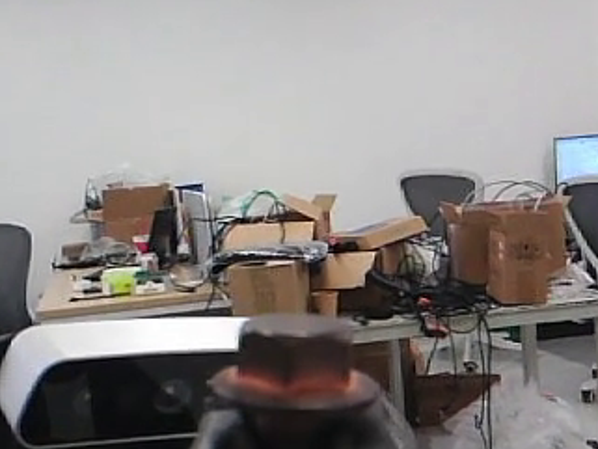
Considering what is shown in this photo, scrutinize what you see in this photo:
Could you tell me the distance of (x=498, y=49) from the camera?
13.004 ft

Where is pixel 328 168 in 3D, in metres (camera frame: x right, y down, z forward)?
(0.125, -0.234, 3.799)

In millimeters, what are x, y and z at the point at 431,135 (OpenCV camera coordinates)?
(568, -384, 3913)

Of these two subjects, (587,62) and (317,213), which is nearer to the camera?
(317,213)

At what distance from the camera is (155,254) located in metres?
3.219

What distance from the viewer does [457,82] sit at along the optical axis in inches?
154.46

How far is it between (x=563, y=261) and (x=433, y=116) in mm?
1648

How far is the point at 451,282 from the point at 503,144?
1.681 m

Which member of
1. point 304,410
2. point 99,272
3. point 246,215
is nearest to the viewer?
point 304,410

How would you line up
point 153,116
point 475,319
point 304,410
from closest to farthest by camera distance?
point 304,410, point 475,319, point 153,116

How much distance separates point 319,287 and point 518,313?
50.3 centimetres

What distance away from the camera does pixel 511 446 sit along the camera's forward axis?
2380 mm

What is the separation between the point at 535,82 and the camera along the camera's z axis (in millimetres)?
4020

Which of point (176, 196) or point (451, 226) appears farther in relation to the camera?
point (176, 196)

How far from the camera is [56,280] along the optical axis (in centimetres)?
306.6

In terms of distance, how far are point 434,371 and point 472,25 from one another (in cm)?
179.0

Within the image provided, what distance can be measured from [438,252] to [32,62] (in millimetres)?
1840

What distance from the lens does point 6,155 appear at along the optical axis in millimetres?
3494

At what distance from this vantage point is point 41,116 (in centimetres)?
351.4

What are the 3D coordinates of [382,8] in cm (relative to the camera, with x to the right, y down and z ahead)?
(35.0, -90.2, 381.6)

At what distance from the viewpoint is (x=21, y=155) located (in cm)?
350.7

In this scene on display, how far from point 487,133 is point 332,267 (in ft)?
6.107

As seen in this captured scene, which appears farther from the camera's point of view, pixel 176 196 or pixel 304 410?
pixel 176 196
